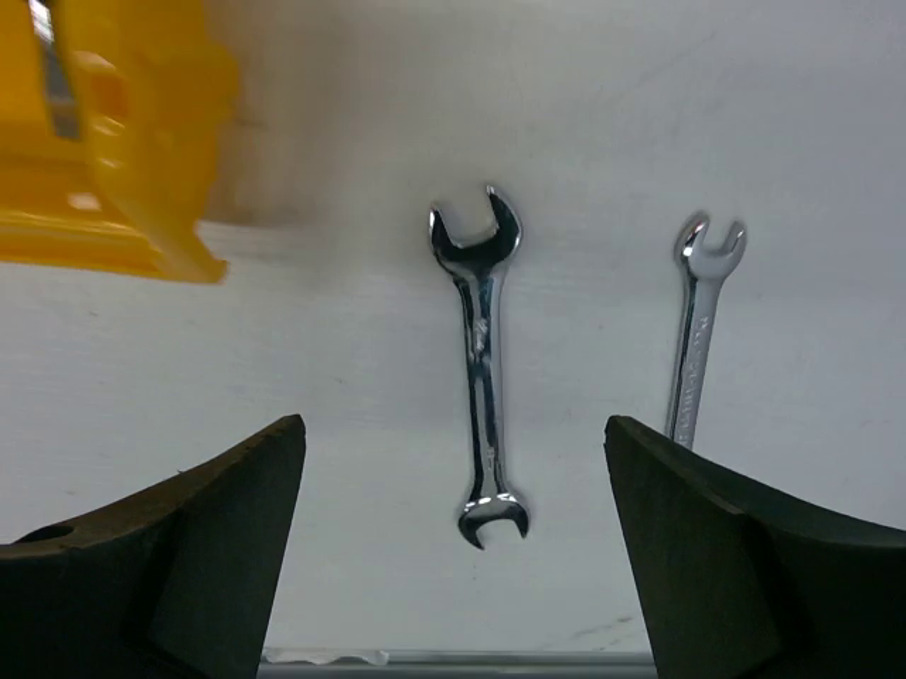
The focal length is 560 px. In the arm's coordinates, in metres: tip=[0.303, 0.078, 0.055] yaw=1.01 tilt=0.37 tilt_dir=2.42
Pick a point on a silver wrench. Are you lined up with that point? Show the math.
Silver wrench: at (476, 268)
Going straight down, the gripper lands at: (441, 319)
Offset right in the picture ~ 0.013 m
Offset up in the picture ~ 0.020 m
Picture right, in the arm's axes = (cos(yaw), sin(yaw)) = (cos(1.01), sin(1.01)) = (0.532, 0.847)
Picture up, in the arm's axes = (-sin(yaw), cos(yaw)) = (-0.847, 0.532)
Move = offset right * picture right + offset up * picture up = 0.013 * (0.532, 0.847) + 0.020 * (-0.847, 0.532) = (-0.010, 0.022) m
New position = tip + move = (0.303, 0.078) + (-0.010, 0.022) = (0.293, 0.100) m
Length of the move = sqrt((-0.010)**2 + 0.022**2) = 0.024 m
Lined up (within 0.02 m)? 0.024 >= 0.02, so no
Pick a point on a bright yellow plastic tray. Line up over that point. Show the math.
Bright yellow plastic tray: at (111, 198)
Going straight down, the gripper lands at: (441, 319)
Offset right in the picture ~ -0.070 m
Offset up in the picture ~ 0.064 m
Picture right, in the arm's axes = (cos(yaw), sin(yaw)) = (cos(1.01), sin(1.01)) = (0.532, 0.847)
Picture up, in the arm's axes = (-sin(yaw), cos(yaw)) = (-0.847, 0.532)
Move = offset right * picture right + offset up * picture up = -0.070 * (0.532, 0.847) + 0.064 * (-0.847, 0.532) = (-0.091, -0.025) m
New position = tip + move = (0.303, 0.078) + (-0.091, -0.025) = (0.212, 0.053) m
Length of the move = sqrt((-0.091)**2 + (-0.025)**2) = 0.094 m
Lined up to begin with (within 0.02 m)? 0.094 >= 0.02, so no
